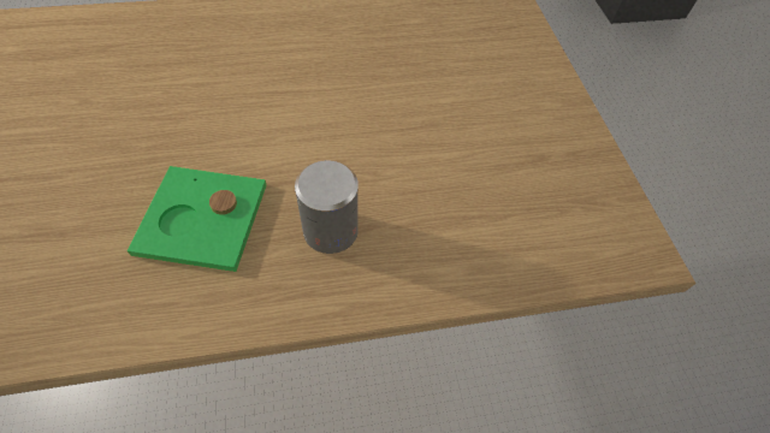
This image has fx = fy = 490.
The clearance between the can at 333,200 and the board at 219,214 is 6.9 centimeters.
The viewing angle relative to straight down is 33 deg.
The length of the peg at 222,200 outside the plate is 0.9 centimeters.
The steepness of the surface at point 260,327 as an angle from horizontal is 0 deg.
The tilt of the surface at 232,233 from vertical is 90 deg.
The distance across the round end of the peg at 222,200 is 3.5 centimeters.
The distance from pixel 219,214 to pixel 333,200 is 19.0 centimeters.
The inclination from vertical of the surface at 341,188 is 90 deg.
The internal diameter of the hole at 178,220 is 5.0 centimeters.
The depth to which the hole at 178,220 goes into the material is 0.7 centimeters.
